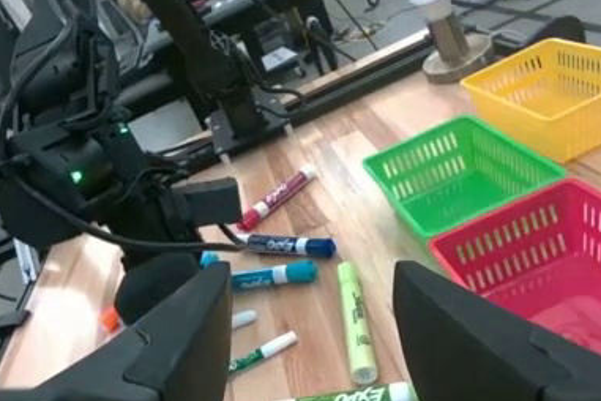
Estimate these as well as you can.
The blue marker at (264, 243) is positioned to the gripper's left.
To line the gripper up with the red basket at (562, 256), it needs to move 0.205 metres to the right.
The approach-axis offset between the TCP and the red basket at (562, 256) is 0.231 metres.
